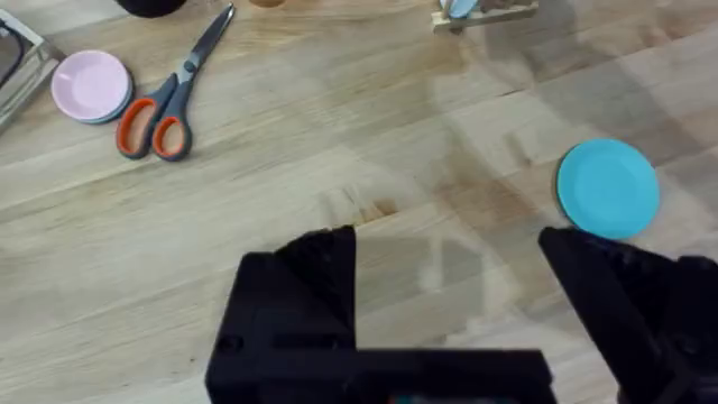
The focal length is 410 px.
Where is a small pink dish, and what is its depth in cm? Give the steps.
Location: (91, 88)
Opposite edges: (52, 86), (131, 86)
Span in pixels = 131 - 52 = 79 px
Actual span ≈ 8.4 cm
Distance from the camera = focal length * actual span / span in pixels = 410 * 8.4 / 79 = 43.6 cm
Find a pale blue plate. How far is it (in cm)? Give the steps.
Location: (607, 181)
Opposite edges: (557, 189), (659, 189)
Span in pixels = 659 - 557 = 102 px
Actual span ≈ 11.6 cm
Distance from the camera = focal length * actual span / span in pixels = 410 * 11.6 / 102 = 46.6 cm
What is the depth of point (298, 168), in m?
0.45
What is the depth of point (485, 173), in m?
0.46
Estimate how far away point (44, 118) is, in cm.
45.0
